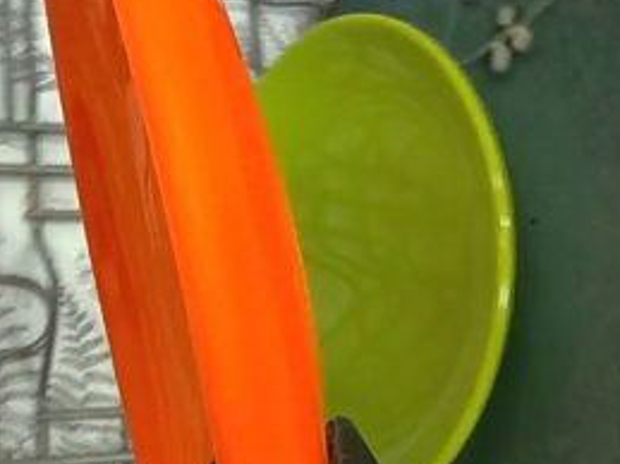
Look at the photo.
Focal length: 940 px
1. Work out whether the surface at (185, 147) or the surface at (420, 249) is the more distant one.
The surface at (420, 249).
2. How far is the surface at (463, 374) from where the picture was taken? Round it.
23 cm.
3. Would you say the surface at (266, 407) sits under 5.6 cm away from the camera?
No.
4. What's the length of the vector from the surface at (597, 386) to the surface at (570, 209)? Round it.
5 cm.
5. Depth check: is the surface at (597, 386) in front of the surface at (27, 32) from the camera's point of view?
Yes.
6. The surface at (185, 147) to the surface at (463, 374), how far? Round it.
15 cm.
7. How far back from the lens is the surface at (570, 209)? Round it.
24 cm.
